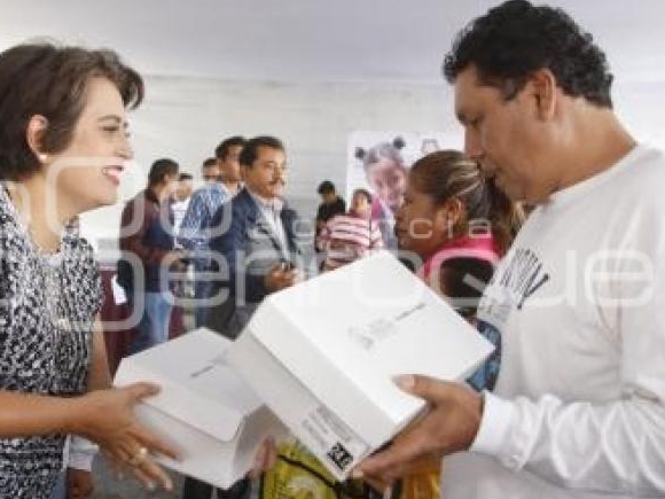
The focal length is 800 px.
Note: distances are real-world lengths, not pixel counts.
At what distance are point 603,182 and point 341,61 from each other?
5072 millimetres

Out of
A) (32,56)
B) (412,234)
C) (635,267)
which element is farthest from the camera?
(412,234)

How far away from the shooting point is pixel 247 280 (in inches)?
116

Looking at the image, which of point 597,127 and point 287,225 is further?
point 287,225

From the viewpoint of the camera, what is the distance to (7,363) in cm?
112

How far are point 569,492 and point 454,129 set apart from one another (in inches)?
235

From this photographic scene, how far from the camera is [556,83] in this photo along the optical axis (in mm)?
1056

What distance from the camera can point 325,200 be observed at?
6.74 meters

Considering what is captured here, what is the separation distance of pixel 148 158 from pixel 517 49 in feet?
20.8

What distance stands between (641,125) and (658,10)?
8.39ft

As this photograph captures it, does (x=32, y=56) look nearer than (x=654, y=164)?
No

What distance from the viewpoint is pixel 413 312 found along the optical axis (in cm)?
110

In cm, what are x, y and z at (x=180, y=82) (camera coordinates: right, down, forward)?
(-136, -150, 704)

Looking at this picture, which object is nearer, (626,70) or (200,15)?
(200,15)

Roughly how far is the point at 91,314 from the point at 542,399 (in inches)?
31.4

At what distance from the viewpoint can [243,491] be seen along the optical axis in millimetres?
3243

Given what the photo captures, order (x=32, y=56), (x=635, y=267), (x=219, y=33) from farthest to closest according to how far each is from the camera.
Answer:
(x=219, y=33) → (x=32, y=56) → (x=635, y=267)

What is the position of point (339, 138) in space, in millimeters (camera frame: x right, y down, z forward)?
(63, -982, 7030)

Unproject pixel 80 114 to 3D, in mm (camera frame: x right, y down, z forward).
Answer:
(-396, -213, 1229)

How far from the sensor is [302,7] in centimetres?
414

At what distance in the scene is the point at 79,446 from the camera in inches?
65.6

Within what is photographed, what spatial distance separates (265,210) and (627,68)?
12.0 feet

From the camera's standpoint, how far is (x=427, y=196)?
2.01 m
